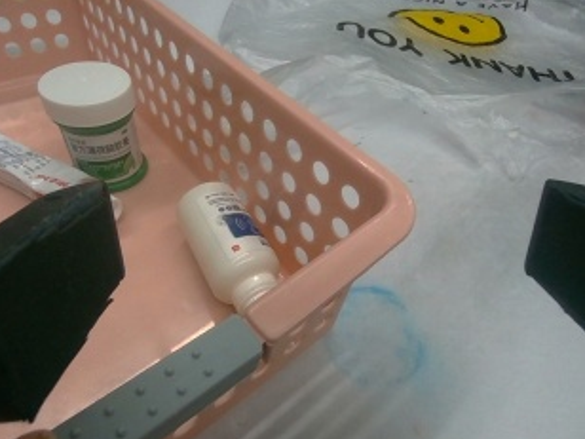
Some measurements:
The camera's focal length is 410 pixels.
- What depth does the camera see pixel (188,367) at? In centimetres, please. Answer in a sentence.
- The camera sees pixel (188,367) at a depth of 8.3 centimetres.
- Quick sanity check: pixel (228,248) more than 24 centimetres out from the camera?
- No.
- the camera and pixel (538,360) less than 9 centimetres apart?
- No.
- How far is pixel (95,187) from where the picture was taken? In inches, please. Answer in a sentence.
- Pixel (95,187) is at a depth of 3.1 inches.
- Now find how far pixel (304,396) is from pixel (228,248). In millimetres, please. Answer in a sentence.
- The vector from pixel (228,248) to pixel (304,396) has a length of 67 millimetres.
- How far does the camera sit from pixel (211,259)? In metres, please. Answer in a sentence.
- In this image, the depth of pixel (211,259) is roughly 0.172 metres.
